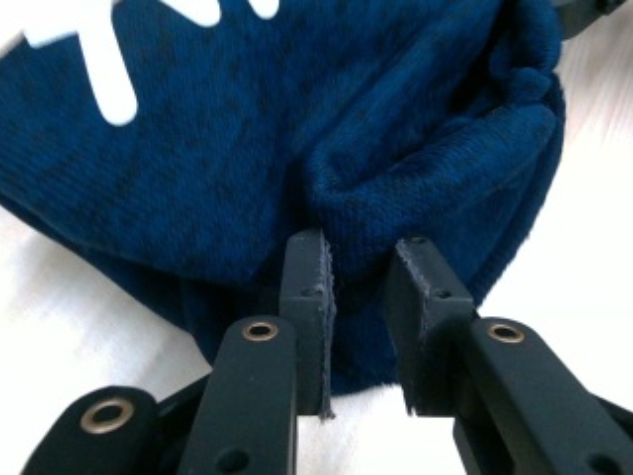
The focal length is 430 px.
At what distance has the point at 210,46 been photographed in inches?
4.30

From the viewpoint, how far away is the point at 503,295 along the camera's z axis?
0.538ft

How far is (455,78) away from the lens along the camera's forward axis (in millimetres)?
135

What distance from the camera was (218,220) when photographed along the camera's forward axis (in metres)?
0.10

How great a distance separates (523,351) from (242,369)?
0.137 ft

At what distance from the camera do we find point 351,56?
0.422ft

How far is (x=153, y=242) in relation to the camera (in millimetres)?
94

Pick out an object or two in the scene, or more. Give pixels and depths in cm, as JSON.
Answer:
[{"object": "garment", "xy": [295, 127], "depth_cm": 12.0}]

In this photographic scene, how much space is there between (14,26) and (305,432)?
19.9 cm

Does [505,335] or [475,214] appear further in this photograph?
[475,214]

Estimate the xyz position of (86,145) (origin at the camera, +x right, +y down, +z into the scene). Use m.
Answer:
(-0.049, -0.019, 0.090)

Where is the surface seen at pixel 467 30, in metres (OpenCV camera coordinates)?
(0.046, -0.063, 0.129)

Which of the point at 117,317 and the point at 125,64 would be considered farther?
the point at 117,317

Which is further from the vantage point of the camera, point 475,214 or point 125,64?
point 475,214

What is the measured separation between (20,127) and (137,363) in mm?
78

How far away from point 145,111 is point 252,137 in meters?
0.03

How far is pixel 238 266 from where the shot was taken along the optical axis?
101 millimetres

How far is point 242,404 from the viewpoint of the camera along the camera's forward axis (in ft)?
0.18
